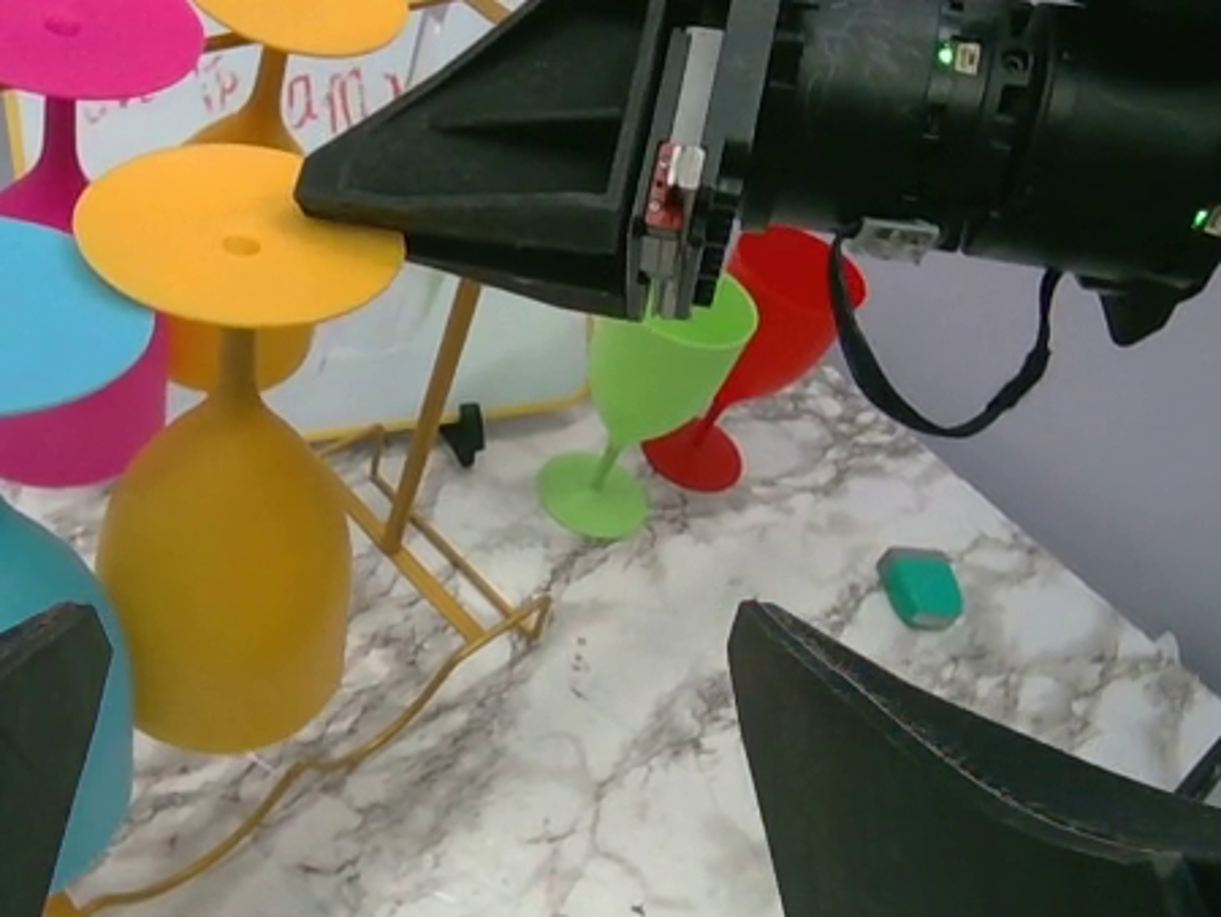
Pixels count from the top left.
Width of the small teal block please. roughly 0.047 metres
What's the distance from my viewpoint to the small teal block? roughly 0.691 metres
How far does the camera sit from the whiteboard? roughly 0.700 metres
